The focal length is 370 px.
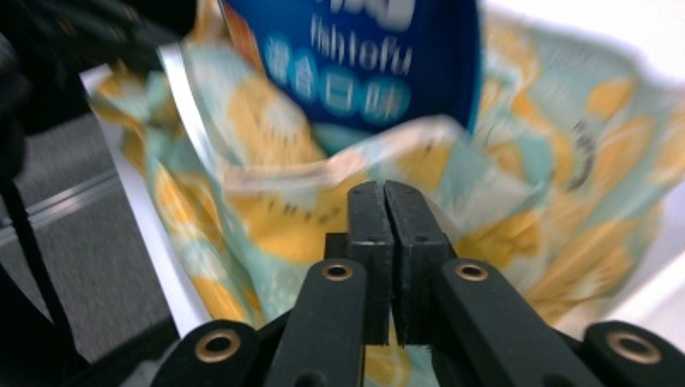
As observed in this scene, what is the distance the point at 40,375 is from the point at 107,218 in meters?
0.84

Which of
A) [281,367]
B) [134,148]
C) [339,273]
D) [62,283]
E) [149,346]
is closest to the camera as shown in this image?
[281,367]

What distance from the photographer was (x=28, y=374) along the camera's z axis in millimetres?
350

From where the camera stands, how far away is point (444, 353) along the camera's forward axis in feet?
0.23

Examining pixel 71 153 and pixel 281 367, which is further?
pixel 71 153

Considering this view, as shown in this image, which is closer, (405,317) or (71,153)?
(405,317)

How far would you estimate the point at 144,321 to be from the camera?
0.89 meters

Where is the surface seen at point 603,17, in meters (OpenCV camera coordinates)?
(0.227, -0.153, 0.315)

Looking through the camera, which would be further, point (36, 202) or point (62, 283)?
point (36, 202)

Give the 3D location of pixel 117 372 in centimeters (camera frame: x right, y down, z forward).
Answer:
(-19.9, 15.8, 33.1)

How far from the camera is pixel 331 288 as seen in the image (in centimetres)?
6.5

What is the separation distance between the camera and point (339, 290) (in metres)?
0.07

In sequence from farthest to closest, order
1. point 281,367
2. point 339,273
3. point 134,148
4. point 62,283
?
point 62,283
point 134,148
point 339,273
point 281,367

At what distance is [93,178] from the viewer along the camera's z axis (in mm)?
1201

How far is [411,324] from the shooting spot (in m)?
0.08

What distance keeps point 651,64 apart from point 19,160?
43.6 cm

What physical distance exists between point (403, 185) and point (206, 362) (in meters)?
0.07

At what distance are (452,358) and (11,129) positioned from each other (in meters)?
0.29

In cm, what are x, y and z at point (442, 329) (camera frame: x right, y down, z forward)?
(1.9, 2.5, 6.9)

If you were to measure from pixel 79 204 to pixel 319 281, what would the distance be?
4.366 feet

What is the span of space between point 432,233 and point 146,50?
18.9 centimetres

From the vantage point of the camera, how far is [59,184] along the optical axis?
1198 millimetres

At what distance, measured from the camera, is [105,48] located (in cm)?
19.6
